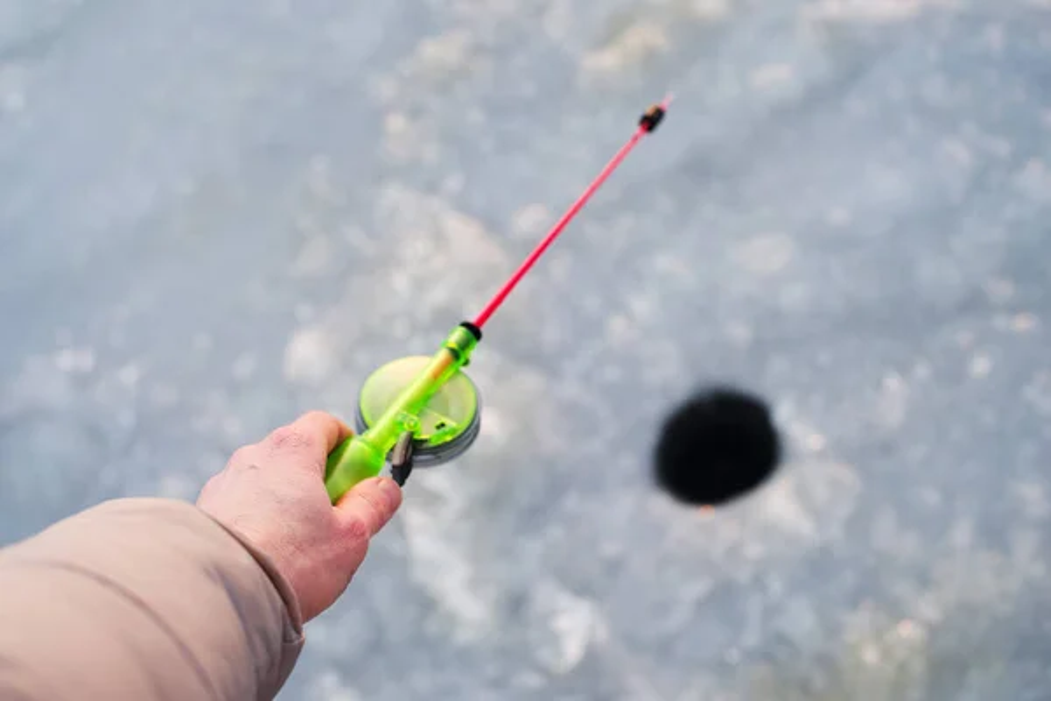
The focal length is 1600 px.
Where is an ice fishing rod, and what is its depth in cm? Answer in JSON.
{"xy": [440, 382], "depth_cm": 81.1}
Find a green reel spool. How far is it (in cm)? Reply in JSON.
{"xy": [433, 419], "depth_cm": 80.8}
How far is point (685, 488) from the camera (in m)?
0.921
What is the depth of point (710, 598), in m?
0.875
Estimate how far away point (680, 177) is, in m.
1.074
